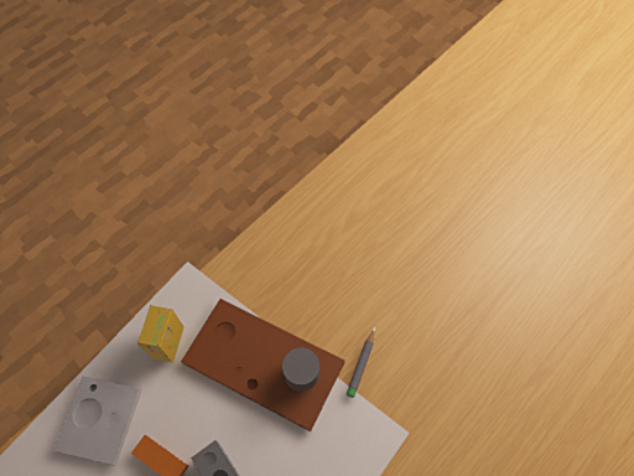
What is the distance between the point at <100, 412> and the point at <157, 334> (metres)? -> 0.147 m
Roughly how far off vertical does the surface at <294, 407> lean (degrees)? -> 90°
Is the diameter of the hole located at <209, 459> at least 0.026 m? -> No
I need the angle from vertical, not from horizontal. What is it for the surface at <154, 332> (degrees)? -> 90°
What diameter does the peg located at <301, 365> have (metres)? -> 0.051 m
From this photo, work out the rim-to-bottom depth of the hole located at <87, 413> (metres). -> 0.008 m
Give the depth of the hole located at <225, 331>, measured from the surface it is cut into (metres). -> 0.005 m
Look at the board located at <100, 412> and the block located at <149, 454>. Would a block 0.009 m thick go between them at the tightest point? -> Yes
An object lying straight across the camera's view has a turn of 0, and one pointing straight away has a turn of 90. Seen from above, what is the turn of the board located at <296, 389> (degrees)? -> 27°
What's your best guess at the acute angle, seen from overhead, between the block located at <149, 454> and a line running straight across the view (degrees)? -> 32°
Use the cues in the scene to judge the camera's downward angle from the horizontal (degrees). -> 63°
